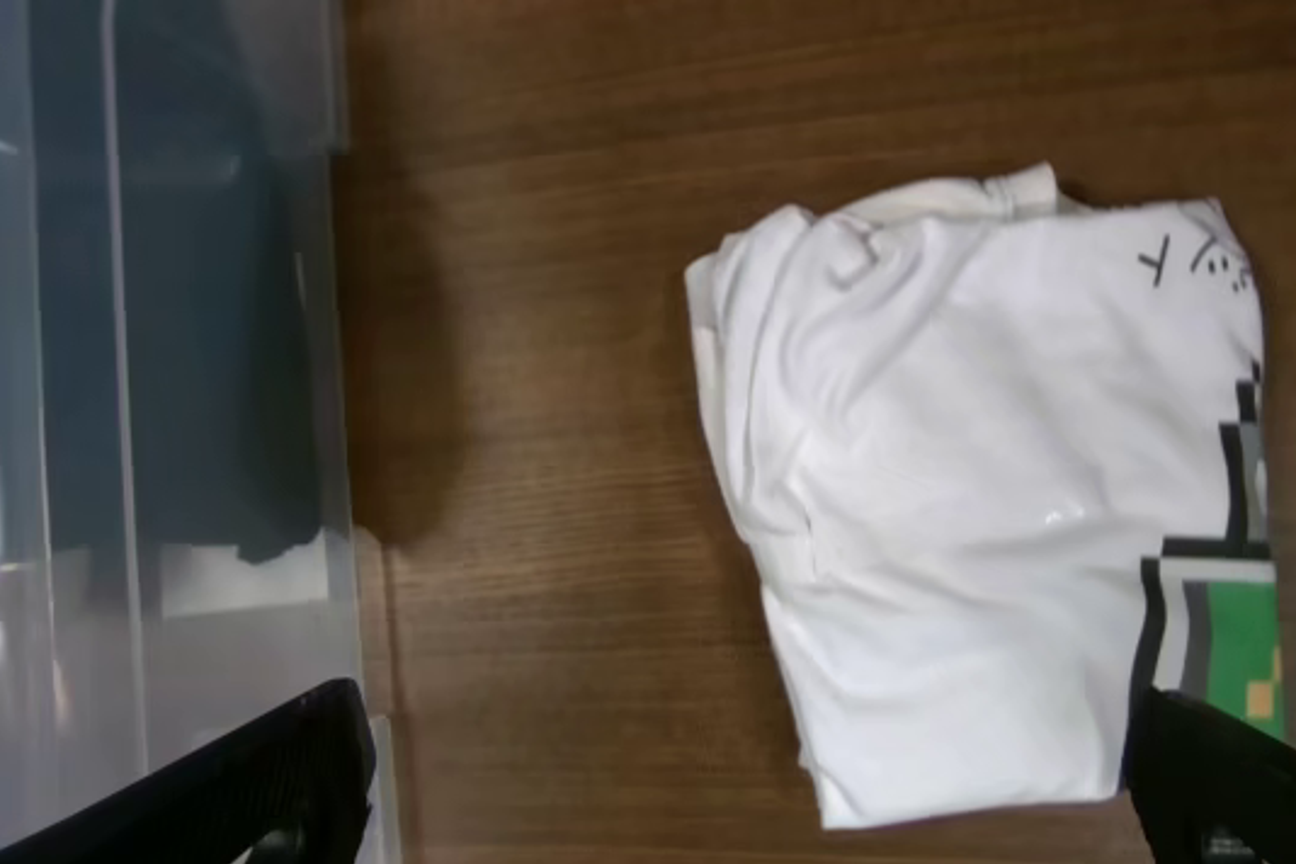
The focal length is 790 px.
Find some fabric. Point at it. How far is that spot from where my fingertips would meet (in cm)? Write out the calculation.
Where the fingertips would meet: pixel (765, 723), depth ≈ 9.5 cm
Fabric: pixel (976, 340), depth ≈ 22.1 cm
Ahead = object depth - fingertip depth = 22.1 - 9.5 = 12.6 cm
Right of the fingertips ≈ 5.9 cm
Down from the fingertips ≈ -6.1 cm
Straight-line distance = √(ahead² + right² + down²) = √(12.6² + 5.9² + (-6.1)²) = 15.2 cm
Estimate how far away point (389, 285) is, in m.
0.278
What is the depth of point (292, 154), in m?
0.264
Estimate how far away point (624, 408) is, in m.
0.264
